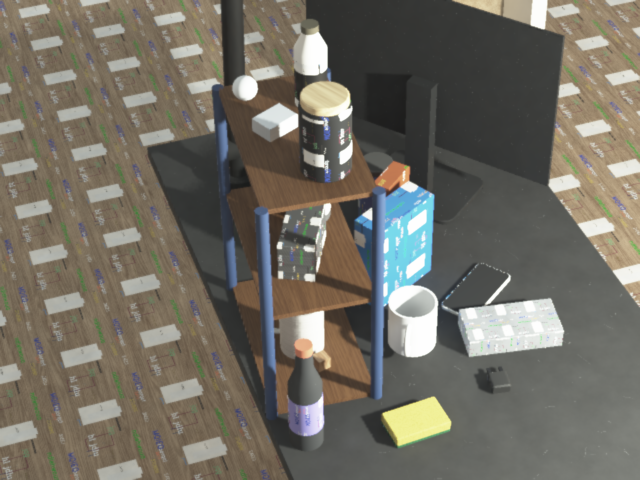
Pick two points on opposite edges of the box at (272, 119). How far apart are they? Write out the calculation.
Actual size: about 4.9 cm
Endpoints: (267, 110), (281, 135)
Apparent size = sqrt((281 - 267)^2 + (135 - 110)^2) = 29 px
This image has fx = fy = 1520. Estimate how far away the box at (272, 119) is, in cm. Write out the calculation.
Distance = focal length * actual size / apparent size = 1520 * 4.9 / 29 = 256.8 cm
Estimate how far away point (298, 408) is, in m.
2.58
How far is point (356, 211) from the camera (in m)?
3.14
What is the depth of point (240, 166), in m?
3.15
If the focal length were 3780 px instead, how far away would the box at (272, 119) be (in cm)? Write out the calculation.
Distance = focal length * actual size / apparent size = 3780 * 4.9 / 29 = 638.7 cm
